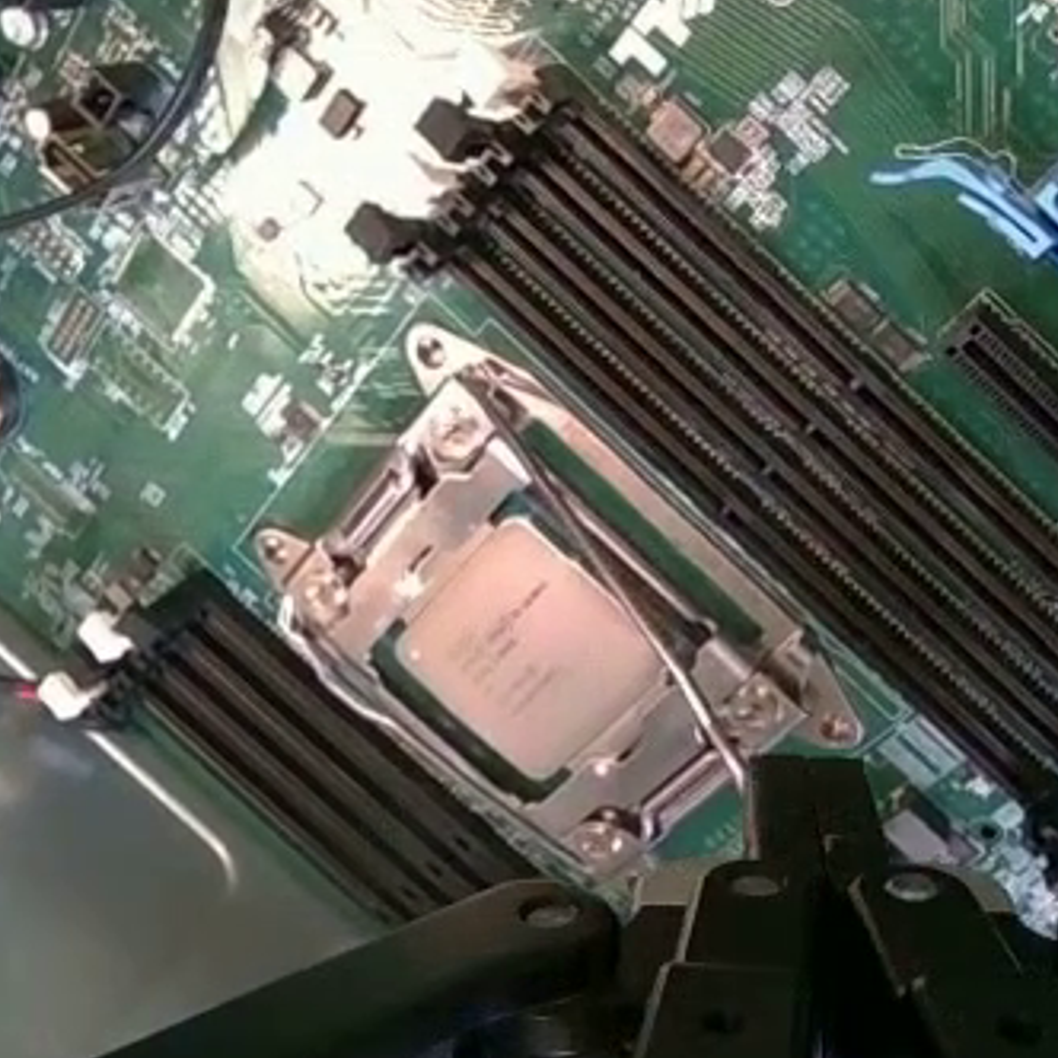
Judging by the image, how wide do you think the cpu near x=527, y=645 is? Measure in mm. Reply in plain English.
About 41 mm, judging by the image.

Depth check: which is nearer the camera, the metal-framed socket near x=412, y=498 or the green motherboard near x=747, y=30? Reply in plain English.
The green motherboard sits closer.

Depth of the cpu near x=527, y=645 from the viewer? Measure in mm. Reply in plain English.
223 mm.

